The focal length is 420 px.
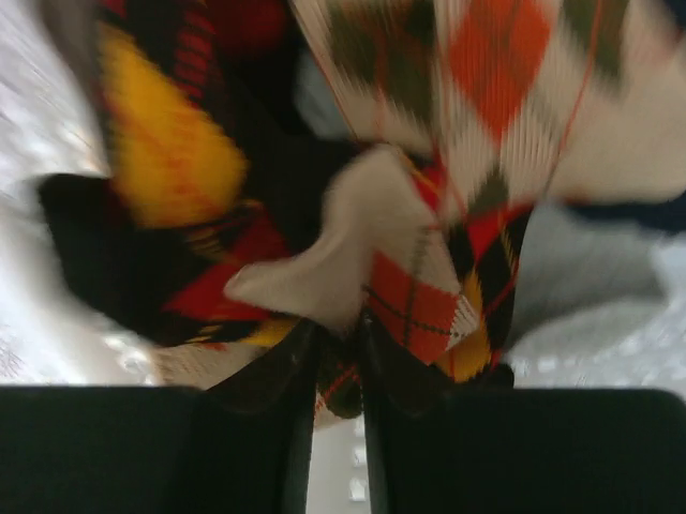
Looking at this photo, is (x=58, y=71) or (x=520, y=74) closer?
(x=520, y=74)

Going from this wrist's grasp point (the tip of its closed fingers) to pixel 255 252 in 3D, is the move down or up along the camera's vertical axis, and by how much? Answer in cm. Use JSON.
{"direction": "up", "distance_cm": 2.2}

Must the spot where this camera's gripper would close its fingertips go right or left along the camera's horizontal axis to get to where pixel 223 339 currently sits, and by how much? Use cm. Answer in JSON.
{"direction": "left", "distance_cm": 3.6}

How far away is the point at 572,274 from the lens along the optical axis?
180 mm

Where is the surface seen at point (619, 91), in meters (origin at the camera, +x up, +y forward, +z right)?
(0.053, 0.129, 0.085)

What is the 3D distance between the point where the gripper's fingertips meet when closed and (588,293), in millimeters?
106

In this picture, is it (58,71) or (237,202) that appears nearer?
(237,202)

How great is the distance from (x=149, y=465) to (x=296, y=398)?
0.06m

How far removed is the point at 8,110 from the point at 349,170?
214 millimetres

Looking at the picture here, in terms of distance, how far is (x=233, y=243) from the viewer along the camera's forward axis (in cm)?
12.5

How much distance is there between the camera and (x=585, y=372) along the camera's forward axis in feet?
0.54

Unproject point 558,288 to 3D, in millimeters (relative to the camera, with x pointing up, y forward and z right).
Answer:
(-11, 178, 92)

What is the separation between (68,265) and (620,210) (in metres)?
0.19

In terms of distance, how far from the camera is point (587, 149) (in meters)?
0.13

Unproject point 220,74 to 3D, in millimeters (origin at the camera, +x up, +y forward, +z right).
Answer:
(51, 114, -34)

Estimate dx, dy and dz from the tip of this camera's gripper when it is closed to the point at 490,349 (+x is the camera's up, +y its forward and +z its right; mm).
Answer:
(-15, 13, 58)

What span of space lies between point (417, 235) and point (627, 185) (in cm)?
7.4

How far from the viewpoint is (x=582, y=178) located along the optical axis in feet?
0.44

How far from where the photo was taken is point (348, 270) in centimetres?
12.5

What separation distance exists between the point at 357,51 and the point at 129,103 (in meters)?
0.06

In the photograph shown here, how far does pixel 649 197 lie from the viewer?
0.14m

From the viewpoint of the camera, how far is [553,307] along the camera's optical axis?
0.567 ft

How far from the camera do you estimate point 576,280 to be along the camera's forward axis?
17.9 centimetres

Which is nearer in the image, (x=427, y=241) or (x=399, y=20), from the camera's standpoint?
(x=399, y=20)

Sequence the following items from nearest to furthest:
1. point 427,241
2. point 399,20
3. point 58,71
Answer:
point 399,20
point 427,241
point 58,71

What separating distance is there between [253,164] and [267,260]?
0.093 feet

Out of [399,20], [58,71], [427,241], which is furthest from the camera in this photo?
[58,71]
